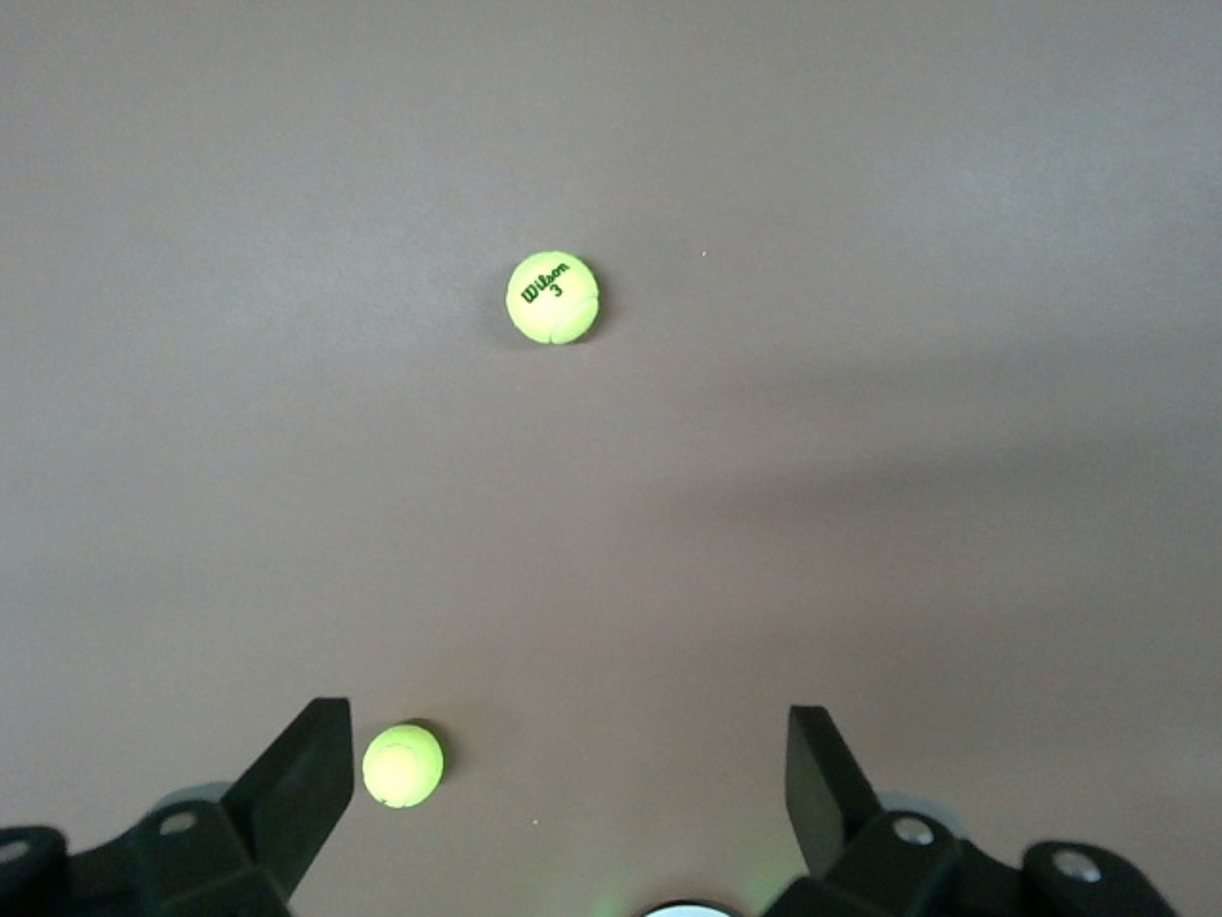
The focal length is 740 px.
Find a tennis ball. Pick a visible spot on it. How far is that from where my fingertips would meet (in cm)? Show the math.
Where the fingertips would meet: at (570, 746), depth ≈ 16.4 cm
Tennis ball: at (554, 287), depth ≈ 53.3 cm
Ahead = object depth - fingertip depth = 53.3 - 16.4 = 36.9 cm
Right of the fingertips ≈ -3.4 cm
Down from the fingertips ≈ -19.1 cm
Total distance = √(ahead² + right² + down²) = √(36.9² + (-3.4)² + (-19.1)²) = 41.7 cm
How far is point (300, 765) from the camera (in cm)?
12.6
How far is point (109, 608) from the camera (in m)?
0.657
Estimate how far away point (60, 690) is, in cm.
67.3
